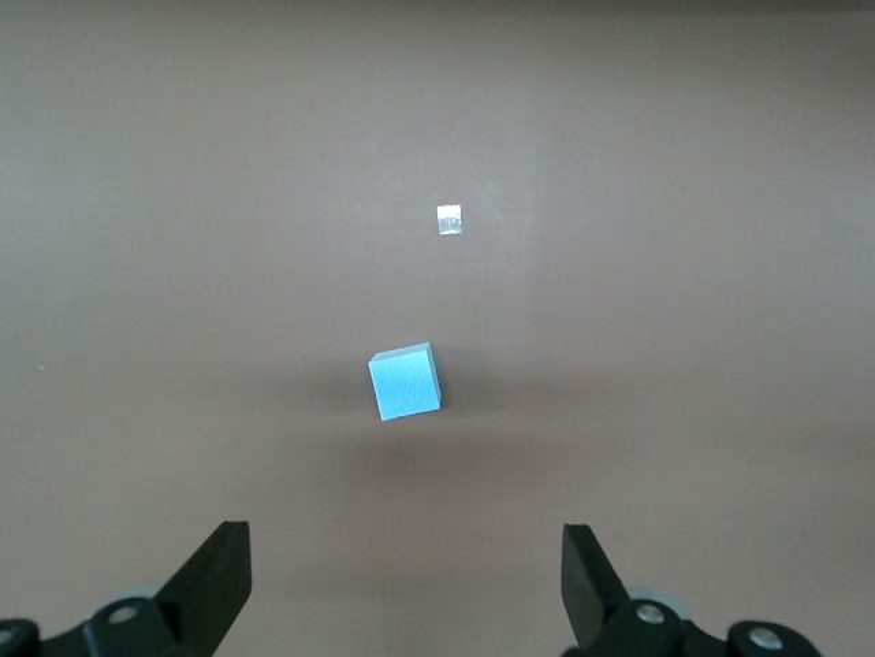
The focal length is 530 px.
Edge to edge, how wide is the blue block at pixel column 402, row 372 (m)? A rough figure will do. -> 0.06 m
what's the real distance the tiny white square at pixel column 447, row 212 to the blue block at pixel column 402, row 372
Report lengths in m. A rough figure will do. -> 0.17 m
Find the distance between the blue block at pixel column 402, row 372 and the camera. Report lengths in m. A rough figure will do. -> 0.52 m
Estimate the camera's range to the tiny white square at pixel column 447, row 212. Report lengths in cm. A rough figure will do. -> 56 cm
